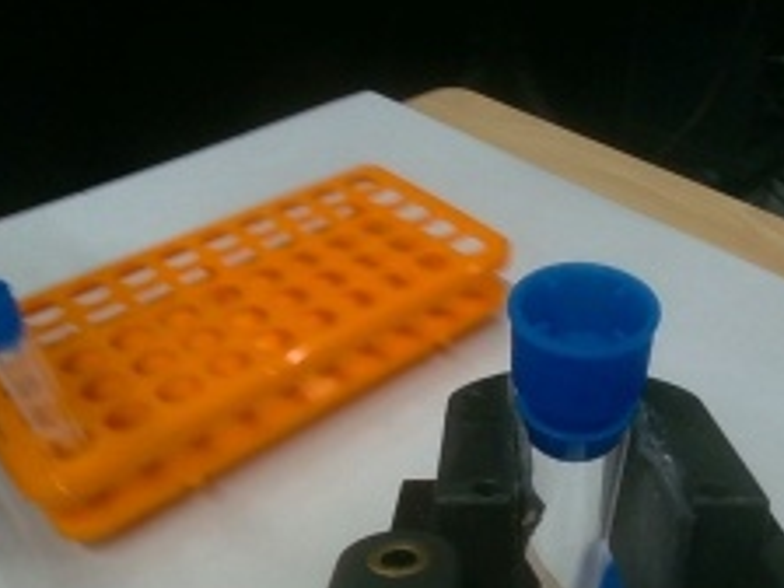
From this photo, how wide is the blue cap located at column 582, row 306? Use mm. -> 12 mm
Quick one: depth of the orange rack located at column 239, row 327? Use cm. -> 33.6 cm
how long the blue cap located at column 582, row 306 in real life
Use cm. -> 1.9 cm
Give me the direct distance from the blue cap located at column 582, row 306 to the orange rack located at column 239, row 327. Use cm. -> 29.0 cm
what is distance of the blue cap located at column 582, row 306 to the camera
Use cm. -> 7.2 cm
